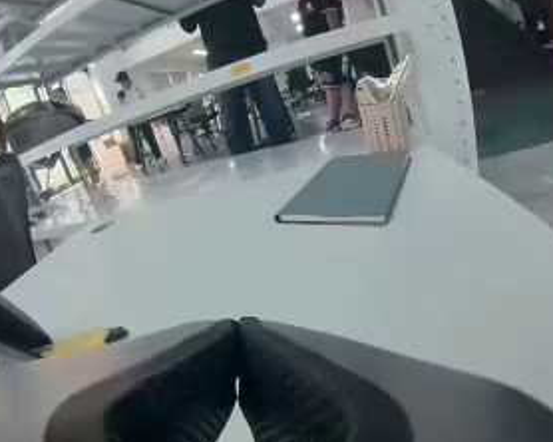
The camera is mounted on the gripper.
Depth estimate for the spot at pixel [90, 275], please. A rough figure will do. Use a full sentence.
The spot at pixel [90, 275] sits 43 cm from the camera.
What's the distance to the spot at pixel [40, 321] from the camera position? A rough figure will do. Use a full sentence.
The camera is separated from the spot at pixel [40, 321] by 34 cm.
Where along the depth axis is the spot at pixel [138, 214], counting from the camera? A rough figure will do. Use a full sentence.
The distance from the camera to the spot at pixel [138, 214] comes out to 67 cm.
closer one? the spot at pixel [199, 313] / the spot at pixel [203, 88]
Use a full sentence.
Comparing the spot at pixel [199, 313] and the spot at pixel [203, 88], the smaller distance from the camera belongs to the spot at pixel [199, 313].
